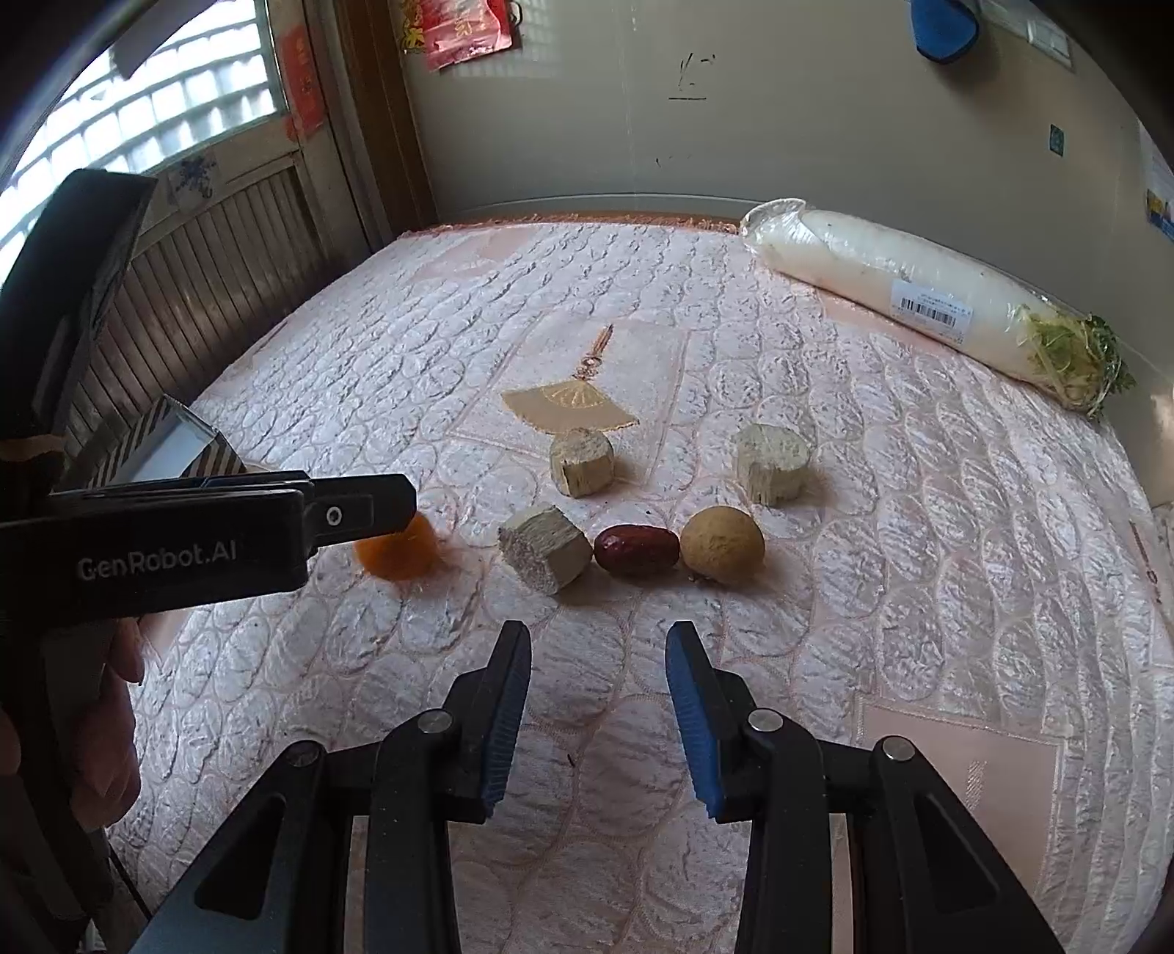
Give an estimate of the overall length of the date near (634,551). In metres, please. 0.030 m
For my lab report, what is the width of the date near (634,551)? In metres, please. 0.019 m
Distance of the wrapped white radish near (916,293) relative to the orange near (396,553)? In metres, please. 0.341 m
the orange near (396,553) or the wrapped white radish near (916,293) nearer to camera the orange
